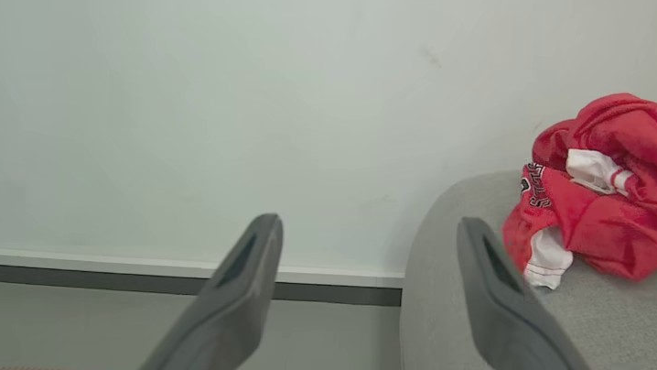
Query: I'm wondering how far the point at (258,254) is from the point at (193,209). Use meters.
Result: 0.677
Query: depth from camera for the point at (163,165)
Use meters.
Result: 0.708
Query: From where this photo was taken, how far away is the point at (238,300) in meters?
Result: 0.082
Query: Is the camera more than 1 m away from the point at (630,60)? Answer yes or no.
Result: no
